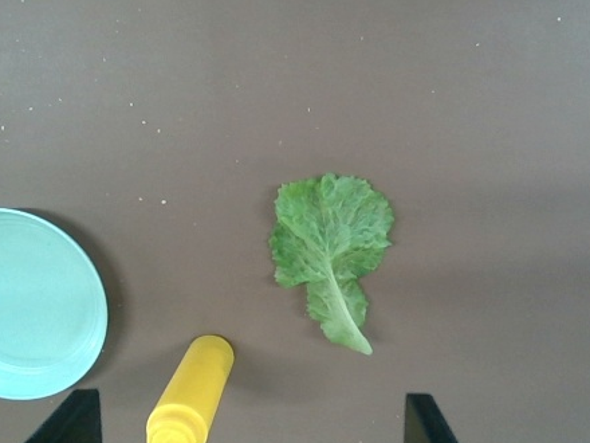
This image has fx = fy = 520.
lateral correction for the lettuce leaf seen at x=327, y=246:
Right
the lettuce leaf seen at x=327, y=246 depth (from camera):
47.9 cm
